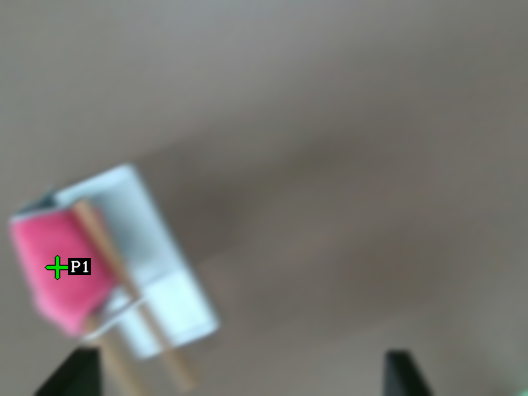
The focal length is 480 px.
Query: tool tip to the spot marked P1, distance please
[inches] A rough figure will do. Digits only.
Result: 13
